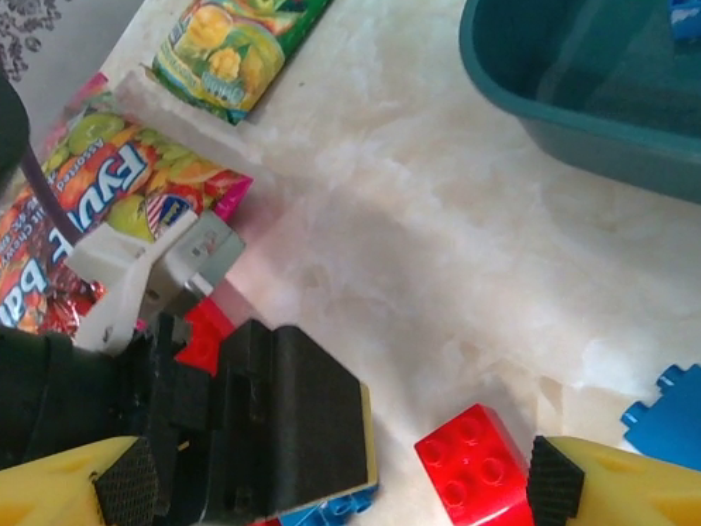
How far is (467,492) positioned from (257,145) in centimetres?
24.6

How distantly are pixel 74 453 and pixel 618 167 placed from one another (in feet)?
0.65

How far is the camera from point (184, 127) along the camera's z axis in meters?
0.41

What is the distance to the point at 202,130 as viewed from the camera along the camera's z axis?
0.40 meters

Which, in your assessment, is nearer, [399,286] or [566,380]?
[566,380]

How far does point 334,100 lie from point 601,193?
0.555 ft

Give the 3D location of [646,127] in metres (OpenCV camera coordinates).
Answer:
(0.122, -0.056, 0.228)

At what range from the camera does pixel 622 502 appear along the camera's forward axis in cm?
6.8

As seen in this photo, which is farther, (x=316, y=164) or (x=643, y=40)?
(x=316, y=164)

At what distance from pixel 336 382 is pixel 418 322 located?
80 mm

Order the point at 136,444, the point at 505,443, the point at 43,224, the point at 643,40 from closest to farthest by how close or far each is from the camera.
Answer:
the point at 136,444, the point at 505,443, the point at 643,40, the point at 43,224

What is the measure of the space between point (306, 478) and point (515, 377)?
105 mm

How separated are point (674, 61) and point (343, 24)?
20.0 cm

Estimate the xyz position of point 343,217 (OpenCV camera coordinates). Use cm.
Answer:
(-0.4, -2.4, 30.1)

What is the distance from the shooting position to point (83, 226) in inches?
13.63

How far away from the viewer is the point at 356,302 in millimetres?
278

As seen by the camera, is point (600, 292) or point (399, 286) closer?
point (600, 292)

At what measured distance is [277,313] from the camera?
0.989 feet

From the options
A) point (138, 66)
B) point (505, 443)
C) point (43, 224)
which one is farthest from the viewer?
point (138, 66)

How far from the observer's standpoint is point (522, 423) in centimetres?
21.8

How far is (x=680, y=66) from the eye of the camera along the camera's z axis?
0.754 ft

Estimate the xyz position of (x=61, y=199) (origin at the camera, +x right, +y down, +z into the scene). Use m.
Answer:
(-0.193, -0.042, 0.363)

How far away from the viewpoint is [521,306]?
0.23 meters
